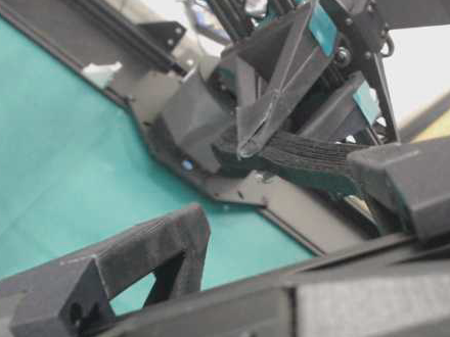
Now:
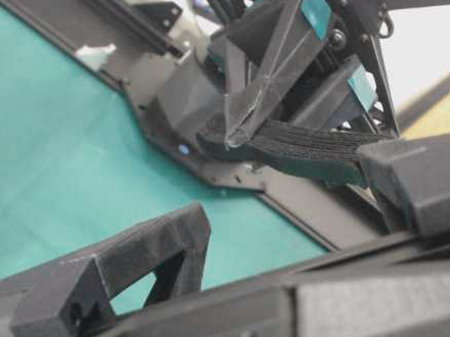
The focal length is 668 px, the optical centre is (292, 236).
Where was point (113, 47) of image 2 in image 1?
[118, 65]
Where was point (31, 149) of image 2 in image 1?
[39, 164]
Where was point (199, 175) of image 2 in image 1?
[202, 190]
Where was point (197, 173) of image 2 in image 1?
[200, 188]
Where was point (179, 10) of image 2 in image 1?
[183, 30]
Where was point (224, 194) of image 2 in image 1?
[226, 209]
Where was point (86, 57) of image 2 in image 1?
[93, 75]
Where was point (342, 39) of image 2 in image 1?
[346, 56]
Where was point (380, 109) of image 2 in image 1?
[383, 124]
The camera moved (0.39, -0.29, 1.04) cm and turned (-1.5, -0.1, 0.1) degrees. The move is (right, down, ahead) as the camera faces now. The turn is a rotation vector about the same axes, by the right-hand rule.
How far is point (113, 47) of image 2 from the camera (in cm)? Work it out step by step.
Same point in image 1: (118, 65)
Lens distortion: small
Without the rotation = (118, 65) rotated by (1.5, 0.1, -0.1) degrees = (118, 47)
Disparity in x = 118 - 113 = 5 px, too small to triangulate
Depth by eye ≈ 79.3 cm
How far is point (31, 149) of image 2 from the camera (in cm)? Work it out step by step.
Same point in image 1: (39, 164)
Lens distortion: small
Without the rotation = (39, 164) rotated by (1.5, 0.1, -0.1) degrees = (39, 147)
Disparity in x = 39 - 31 = 8 px, too small to triangulate
Depth by eye ≈ 60.5 cm
